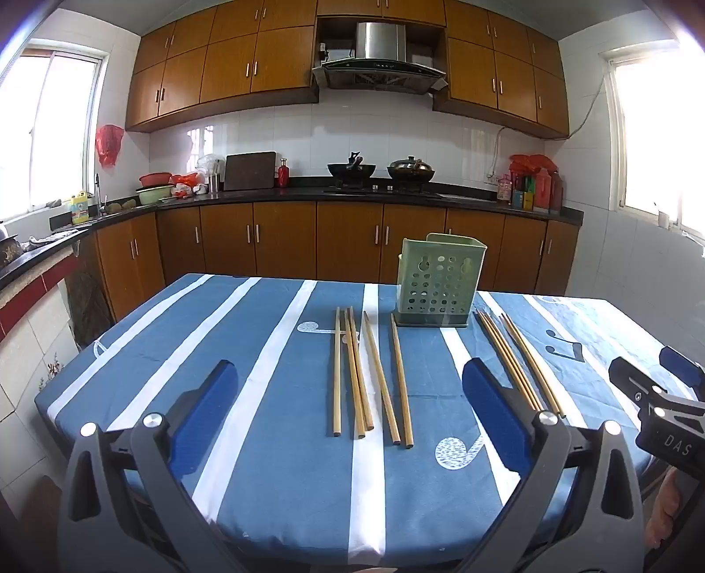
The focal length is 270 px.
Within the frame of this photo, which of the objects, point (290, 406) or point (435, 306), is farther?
point (435, 306)

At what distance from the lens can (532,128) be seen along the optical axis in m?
1.518

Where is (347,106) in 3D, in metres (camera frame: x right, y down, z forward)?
(-0.028, -1.347, 1.694)

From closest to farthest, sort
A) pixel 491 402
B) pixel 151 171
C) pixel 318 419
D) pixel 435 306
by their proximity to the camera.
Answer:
1. pixel 491 402
2. pixel 318 419
3. pixel 435 306
4. pixel 151 171

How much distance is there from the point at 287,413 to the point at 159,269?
71.90 inches

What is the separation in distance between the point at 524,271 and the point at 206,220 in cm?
209.7

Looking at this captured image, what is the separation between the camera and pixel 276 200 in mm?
1428

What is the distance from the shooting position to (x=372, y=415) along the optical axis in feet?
0.835

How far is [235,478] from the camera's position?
0.562 feet

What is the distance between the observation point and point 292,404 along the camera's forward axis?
26.4 centimetres

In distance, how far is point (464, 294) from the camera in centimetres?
40.5

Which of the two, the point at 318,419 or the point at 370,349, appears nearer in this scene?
the point at 318,419

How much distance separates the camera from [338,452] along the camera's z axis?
211 mm

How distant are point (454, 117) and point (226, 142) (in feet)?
5.927

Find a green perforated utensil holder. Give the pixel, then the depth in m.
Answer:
(435, 282), 0.396 m

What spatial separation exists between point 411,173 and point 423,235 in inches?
16.10

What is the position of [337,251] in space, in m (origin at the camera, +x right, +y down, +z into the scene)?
(-0.082, -0.212, 1.545)

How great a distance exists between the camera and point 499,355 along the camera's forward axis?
34.8 cm
